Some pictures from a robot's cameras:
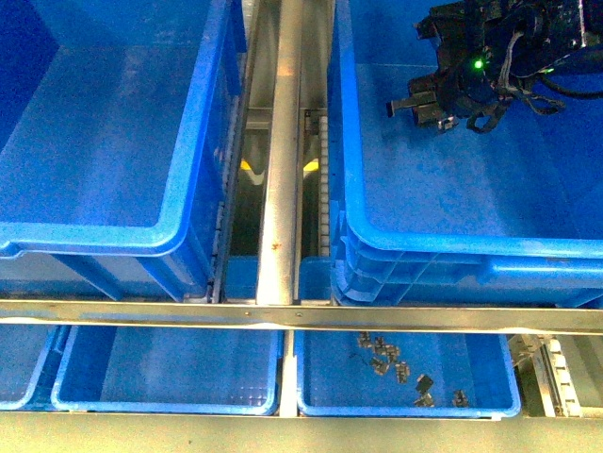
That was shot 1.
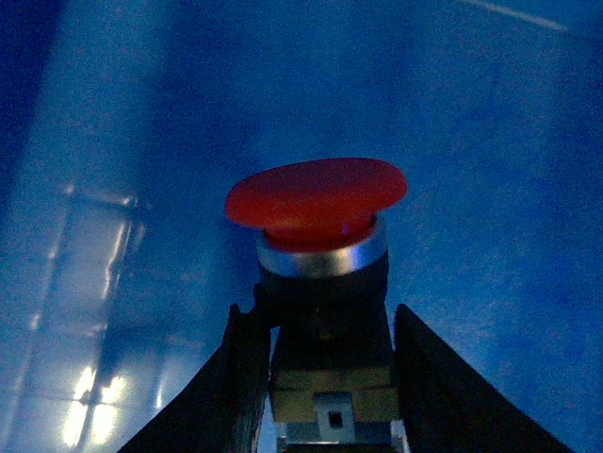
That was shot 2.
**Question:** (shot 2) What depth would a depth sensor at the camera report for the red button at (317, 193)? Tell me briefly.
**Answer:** About 7.8 cm.

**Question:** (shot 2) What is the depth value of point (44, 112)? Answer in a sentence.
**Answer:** I'd estimate 14.4 cm.

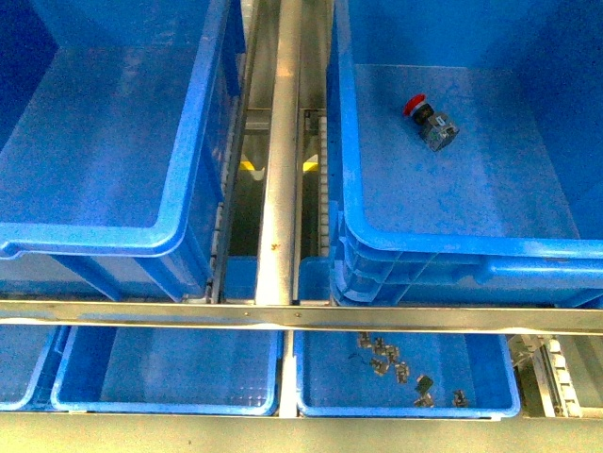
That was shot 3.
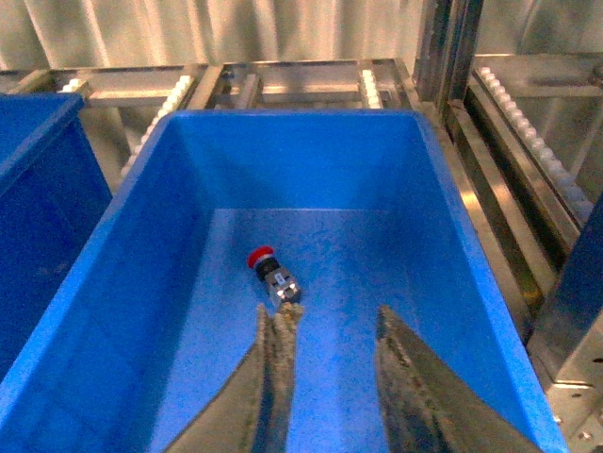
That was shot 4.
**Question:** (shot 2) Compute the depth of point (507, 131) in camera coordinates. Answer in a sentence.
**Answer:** The camera is 17.2 cm from point (507, 131).

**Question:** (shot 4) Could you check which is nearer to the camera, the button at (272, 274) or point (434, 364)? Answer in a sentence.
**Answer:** I'd say point (434, 364).

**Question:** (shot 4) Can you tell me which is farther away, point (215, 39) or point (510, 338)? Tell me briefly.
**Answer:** point (215, 39)

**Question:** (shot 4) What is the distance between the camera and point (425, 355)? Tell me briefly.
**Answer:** Around 7.7 cm.

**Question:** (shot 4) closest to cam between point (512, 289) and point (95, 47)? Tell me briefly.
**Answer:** point (512, 289)

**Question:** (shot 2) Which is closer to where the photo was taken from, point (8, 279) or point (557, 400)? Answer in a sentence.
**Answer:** Point (8, 279) is the nearer one.

